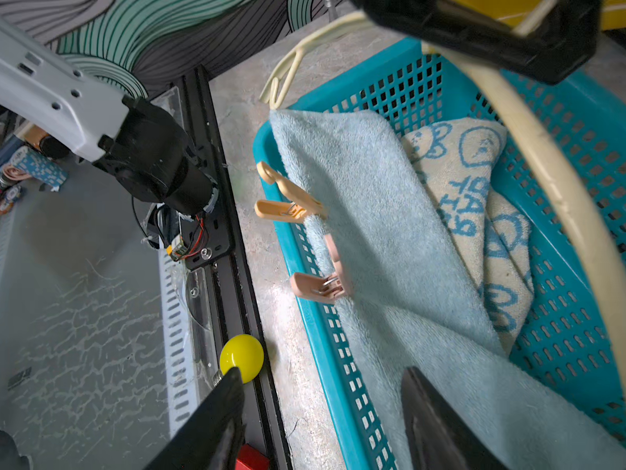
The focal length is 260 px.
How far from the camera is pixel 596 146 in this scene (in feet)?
0.643

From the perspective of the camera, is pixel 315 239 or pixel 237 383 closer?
pixel 237 383

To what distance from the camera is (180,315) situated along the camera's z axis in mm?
348

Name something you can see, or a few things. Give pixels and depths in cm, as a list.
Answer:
- orange clothespin (299, 196): 17.6 cm
- pink clothespin (312, 288): 16.0 cm
- light-blue towel (381, 244): 23.3 cm

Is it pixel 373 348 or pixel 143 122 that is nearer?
pixel 373 348

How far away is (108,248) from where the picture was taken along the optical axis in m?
0.432

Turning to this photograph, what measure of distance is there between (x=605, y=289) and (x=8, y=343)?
68.1 cm

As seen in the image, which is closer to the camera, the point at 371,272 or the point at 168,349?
the point at 371,272

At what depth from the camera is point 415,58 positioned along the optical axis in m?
0.270

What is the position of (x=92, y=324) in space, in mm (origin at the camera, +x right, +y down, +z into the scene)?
(-318, 120, 386)

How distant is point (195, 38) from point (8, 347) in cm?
57.6

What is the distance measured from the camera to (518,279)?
0.223m

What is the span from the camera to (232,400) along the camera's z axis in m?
0.084

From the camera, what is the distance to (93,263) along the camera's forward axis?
0.430m

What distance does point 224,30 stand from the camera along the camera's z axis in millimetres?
499

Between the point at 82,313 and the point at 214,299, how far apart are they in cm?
22.7

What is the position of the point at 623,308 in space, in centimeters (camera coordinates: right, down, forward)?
(9.5, 2.1, 7.9)

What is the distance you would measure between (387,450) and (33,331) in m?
0.539
